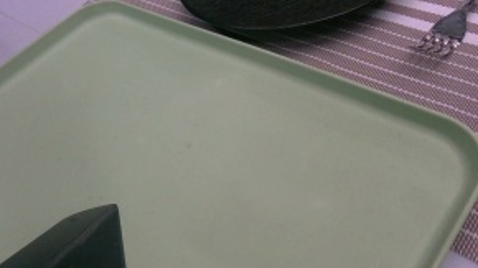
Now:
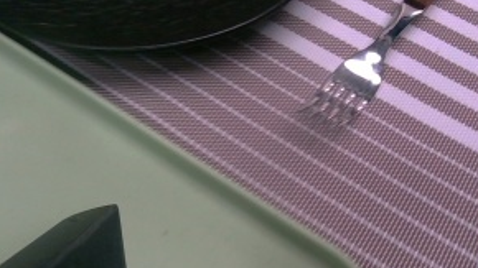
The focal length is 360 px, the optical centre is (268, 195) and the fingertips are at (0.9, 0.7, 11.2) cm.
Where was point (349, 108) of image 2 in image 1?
[447, 47]
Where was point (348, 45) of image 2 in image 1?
[437, 15]
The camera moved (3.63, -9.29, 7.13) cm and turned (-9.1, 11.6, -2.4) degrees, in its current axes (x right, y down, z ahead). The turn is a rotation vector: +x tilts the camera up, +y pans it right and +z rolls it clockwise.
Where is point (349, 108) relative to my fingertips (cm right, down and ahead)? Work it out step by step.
Match in image 1: (447, 47)
Lens distortion: small
Corrected for the turn = (447, 47) rotated by (9.1, -11.6, 2.4) degrees = (380, -3)
Parallax in y = -3 - 108 = -111 px
Pixels from centre = -3 - 195 = -198 px
Depth = (focal length * move down - pixels from centre * move ahead) / parallax = (360 * (-9.29) - (-198) * 7.13) / (-111) = (-3344.4 - (-1411.74)) / (-111) = -1932.66 / (-111) = 17.4 cm
Right of the camera = (x - centre x) * depth / focal length = (349 - 268) * 17.4 / 360 = 3.9 cm
Down from the camera = (y - centre y) * depth / focal length = (108 - 195) * 17.4 / 360 = -4.2 cm
Offset = (right, down, depth) - fingertips = (3.9, -4.2, 17.4) - (0.9, 0.7, 11.2) = (3.0, -4.9, 6.2) cm
Between the fingers? no
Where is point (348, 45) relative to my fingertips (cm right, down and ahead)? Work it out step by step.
Match in image 1: (437, 15)
Lens distortion: small
Corrected for the turn = (437, 15) rotated by (9.1, -11.6, 2.4) degrees = (374, -40)
Parallax in y = -40 - 45 = -85 px
Pixels from centre = -40 - 195 = -235 px
Depth = (focal length * move down - pixels from centre * move ahead) / parallax = (360 * (-9.29) - (-235) * 7.13) / (-85) = (-3344.4 - (-1675.55)) / (-85) = -1668.85 / (-85) = 19.6 cm
Right of the camera = (x - centre x) * depth / focal length = (348 - 268) * 19.6 / 360 = 4.4 cm
Down from the camera = (y - centre y) * depth / focal length = (45 - 195) * 19.6 / 360 = -8.2 cm
Offset = (right, down, depth) - fingertips = (4.4, -8.2, 19.6) - (0.9, 0.7, 11.2) = (3.5, -8.9, 8.4) cm
Between the fingers? no
